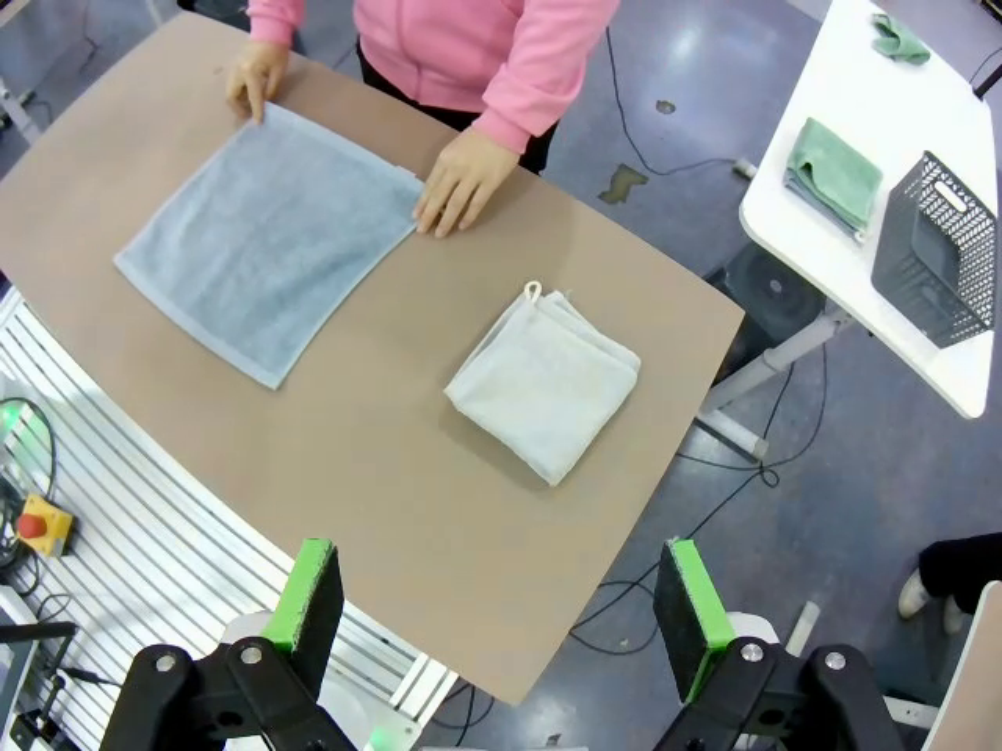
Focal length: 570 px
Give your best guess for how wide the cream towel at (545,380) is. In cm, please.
About 17.3 cm
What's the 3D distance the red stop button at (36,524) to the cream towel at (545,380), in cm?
About 75.2 cm
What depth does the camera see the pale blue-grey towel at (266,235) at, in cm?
About 70.4 cm
